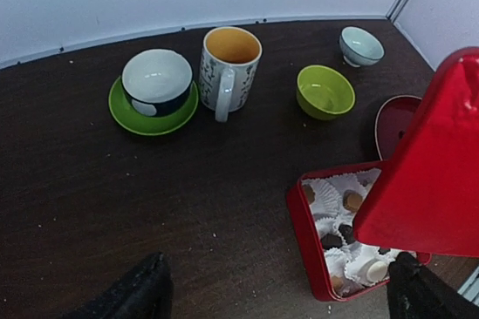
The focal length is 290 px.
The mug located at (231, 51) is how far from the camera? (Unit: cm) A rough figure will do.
46cm
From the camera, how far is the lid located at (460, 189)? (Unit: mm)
171mm
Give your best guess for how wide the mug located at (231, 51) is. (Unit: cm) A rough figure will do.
8cm
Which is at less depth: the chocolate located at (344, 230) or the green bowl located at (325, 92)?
the chocolate
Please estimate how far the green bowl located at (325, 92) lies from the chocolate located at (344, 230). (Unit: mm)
269mm
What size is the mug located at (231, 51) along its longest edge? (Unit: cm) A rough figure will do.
14cm
